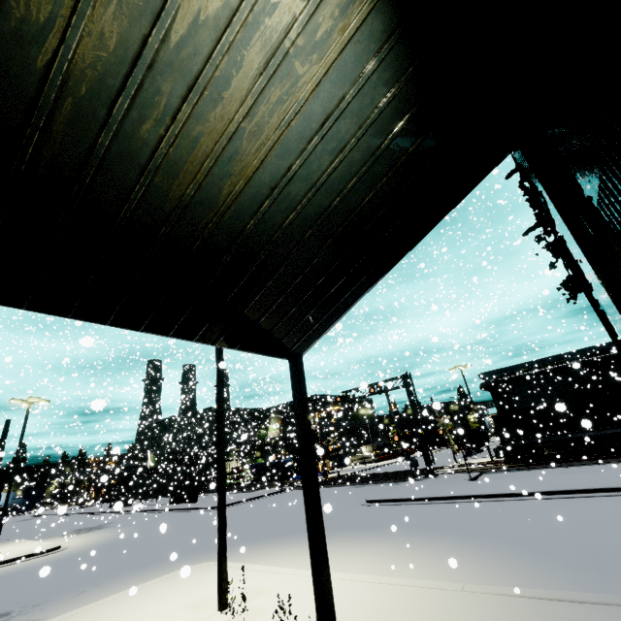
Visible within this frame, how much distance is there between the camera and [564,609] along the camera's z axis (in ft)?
17.9

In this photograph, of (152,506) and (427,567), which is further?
(152,506)

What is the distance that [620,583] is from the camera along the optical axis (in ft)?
21.5

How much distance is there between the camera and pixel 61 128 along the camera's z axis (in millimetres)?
2941

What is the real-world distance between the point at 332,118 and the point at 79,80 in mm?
2658

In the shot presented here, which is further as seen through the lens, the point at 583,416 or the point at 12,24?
the point at 583,416

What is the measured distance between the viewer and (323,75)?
3.57 metres

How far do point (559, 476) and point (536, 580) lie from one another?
1447cm

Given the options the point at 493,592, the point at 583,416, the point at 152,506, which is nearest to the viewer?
the point at 493,592

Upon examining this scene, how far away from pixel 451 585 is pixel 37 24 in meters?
10.8

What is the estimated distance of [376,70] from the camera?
3.78 metres

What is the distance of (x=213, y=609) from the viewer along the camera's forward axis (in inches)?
296

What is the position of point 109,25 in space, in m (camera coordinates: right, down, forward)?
(-1.70, -2.40, 2.62)

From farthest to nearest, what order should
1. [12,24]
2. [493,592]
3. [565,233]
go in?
[493,592], [565,233], [12,24]

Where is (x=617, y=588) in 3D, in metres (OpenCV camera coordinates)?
(6.29, 5.70, 6.36)

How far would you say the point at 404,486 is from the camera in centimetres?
2333

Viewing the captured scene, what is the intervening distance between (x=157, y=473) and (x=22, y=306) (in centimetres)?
7139

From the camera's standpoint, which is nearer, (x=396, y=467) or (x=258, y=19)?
(x=258, y=19)

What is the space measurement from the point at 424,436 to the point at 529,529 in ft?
55.2

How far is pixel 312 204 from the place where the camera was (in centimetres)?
475

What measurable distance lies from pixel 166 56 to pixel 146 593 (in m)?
13.1

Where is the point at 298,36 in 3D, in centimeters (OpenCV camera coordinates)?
(-13, -284, 322)

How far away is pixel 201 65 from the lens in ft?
10.0
